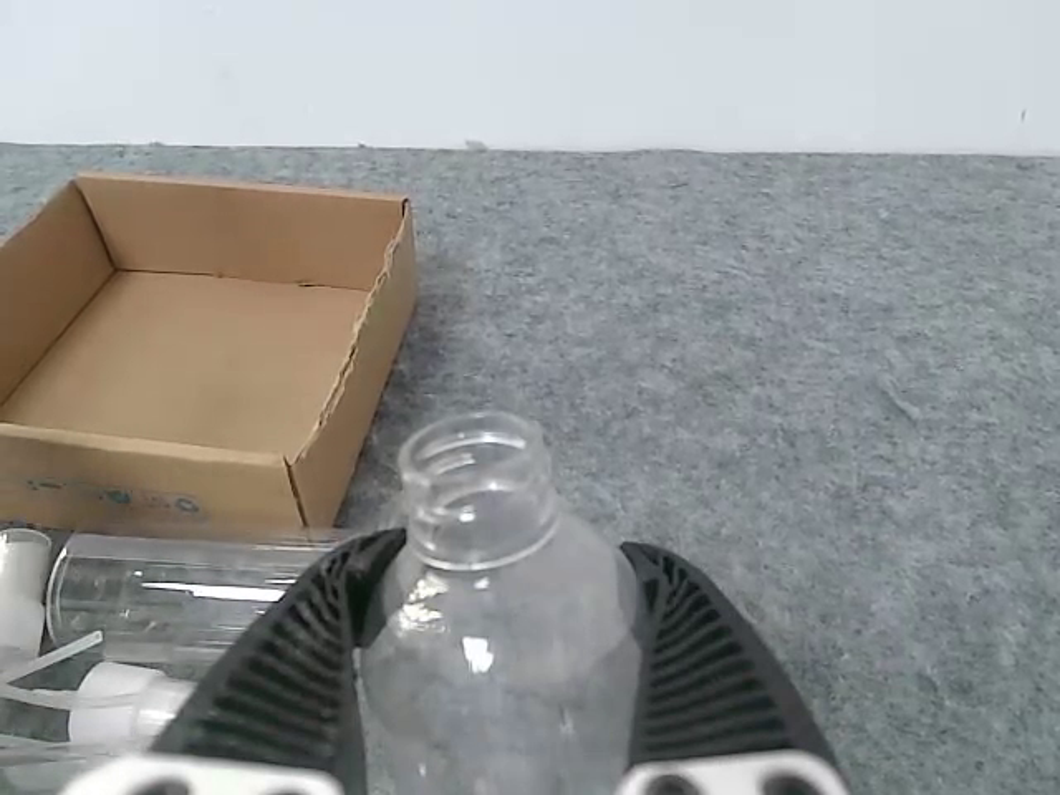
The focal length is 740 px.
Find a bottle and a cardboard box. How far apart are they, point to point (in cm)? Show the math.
Bottle: at (502, 653), depth ≈ 10.7 cm
Cardboard box: at (201, 340), depth ≈ 34.4 cm
Offset across the image ≈ 16.5 cm
Depth offset = 34.4 - 10.7 = 23.7 cm
Total distance = √(offset across the image² + depth offset²) = √(16.5² + 23.7²) = 28.9 cm
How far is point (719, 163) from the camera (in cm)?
46.0
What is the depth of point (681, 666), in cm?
9.6
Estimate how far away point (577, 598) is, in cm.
11.0
